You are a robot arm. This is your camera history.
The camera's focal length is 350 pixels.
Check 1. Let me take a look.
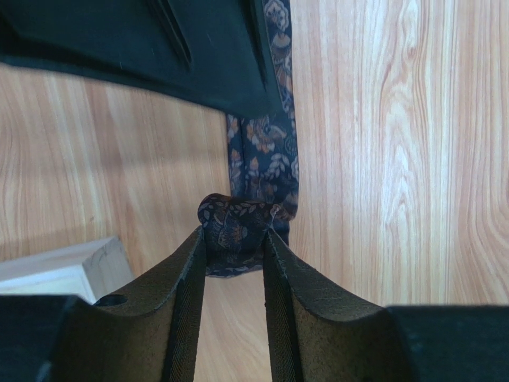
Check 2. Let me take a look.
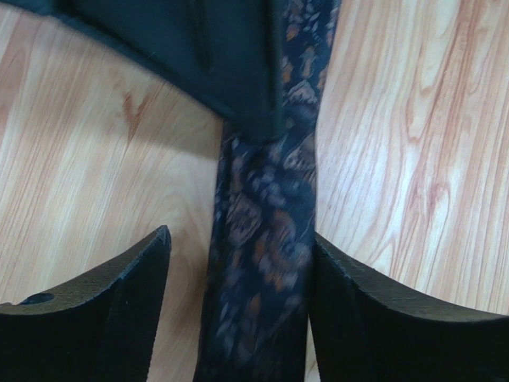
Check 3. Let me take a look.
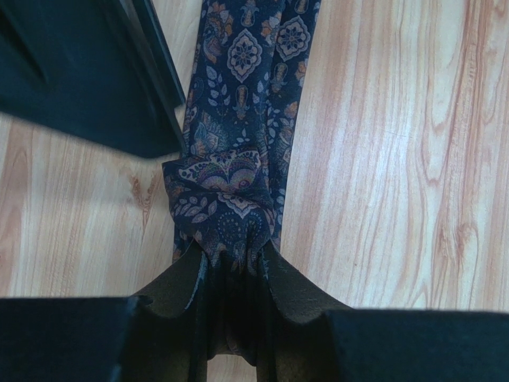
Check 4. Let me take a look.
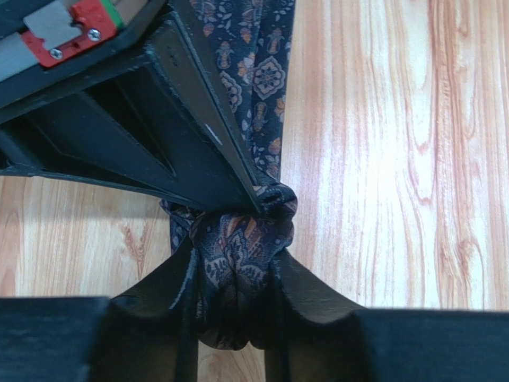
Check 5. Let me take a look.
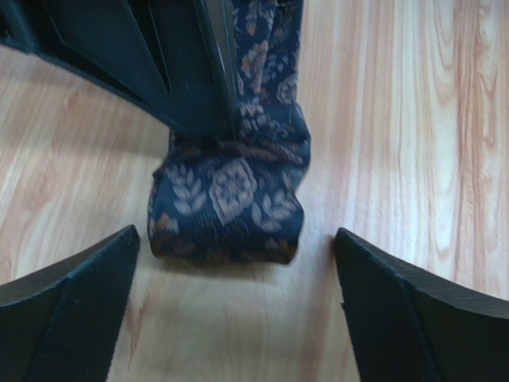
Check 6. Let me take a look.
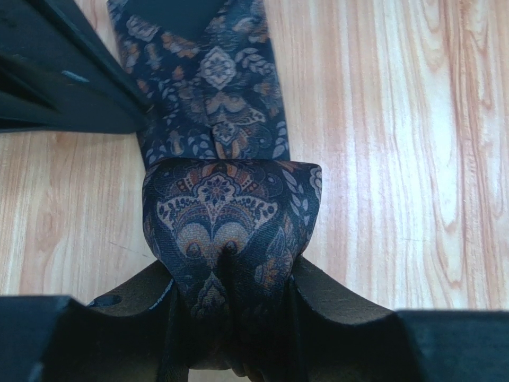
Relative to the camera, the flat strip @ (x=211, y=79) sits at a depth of 163 millimetres.
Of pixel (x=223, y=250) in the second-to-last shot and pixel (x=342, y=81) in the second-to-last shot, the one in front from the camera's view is pixel (x=223, y=250) in the second-to-last shot.
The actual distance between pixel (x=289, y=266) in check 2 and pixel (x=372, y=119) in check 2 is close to 88 millimetres.
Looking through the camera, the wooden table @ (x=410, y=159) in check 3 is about 158 millimetres away.
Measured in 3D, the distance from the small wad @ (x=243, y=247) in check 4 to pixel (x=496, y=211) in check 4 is 115 millimetres.
